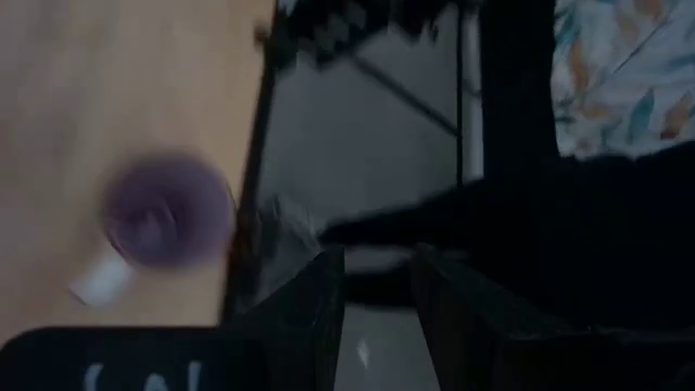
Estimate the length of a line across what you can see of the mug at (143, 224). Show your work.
True size ≈ 6.7 cm
Edges: (122, 176), (162, 267)
Apparent size = √((162 - 122)² + (267 - 176)²) = 99 px
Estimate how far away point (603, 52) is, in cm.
202.2
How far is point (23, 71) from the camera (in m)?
0.28
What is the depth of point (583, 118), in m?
2.13
